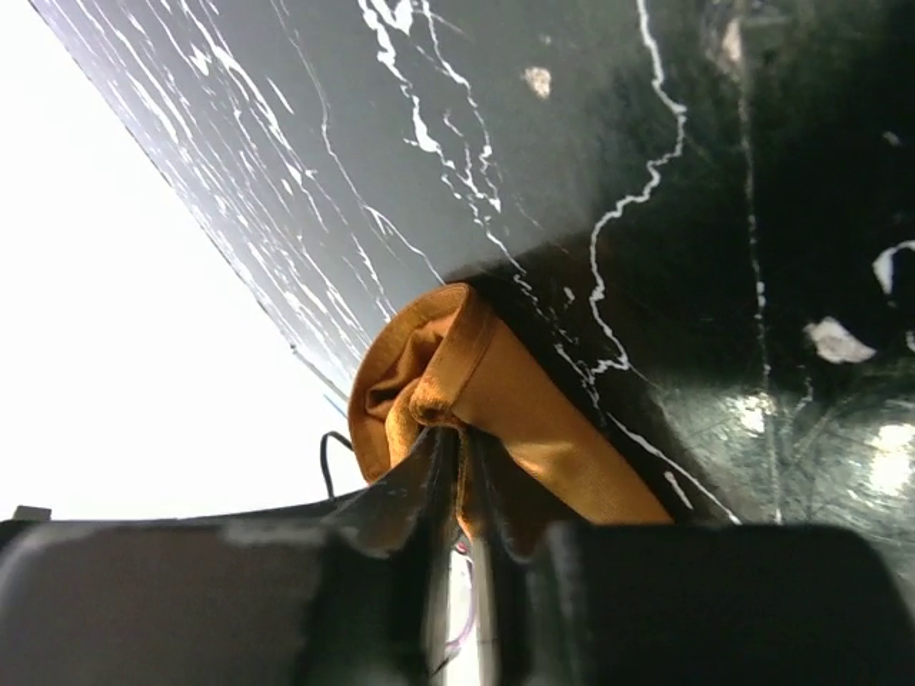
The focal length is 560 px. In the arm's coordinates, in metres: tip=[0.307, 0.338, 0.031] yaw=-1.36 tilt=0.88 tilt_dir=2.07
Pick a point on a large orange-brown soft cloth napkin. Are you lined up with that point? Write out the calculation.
Large orange-brown soft cloth napkin: pixel (446, 363)
Going straight down, the gripper lands at: (511, 377)
Error right in the image ≈ -0.004 m
Error up in the image ≈ 0.030 m
Image right, in the arm's axes = (cos(yaw), sin(yaw)) = (cos(-1.36), sin(-1.36)) = (0.209, -0.978)
Image up, in the arm's axes = (-sin(yaw), cos(yaw)) = (0.978, 0.209)
Move = error right × image right + error up × image up = -0.004 × (0.209, -0.978) + 0.030 × (0.978, 0.209) = (0.029, 0.010) m
New position = tip + move = (0.307, 0.338) + (0.029, 0.010) = (0.336, 0.348) m
Length of the move = √(0.029² + 0.010²) = 0.031 m
Lined up (within 0.02 m)? 0.031 ≥ 0.02, so no
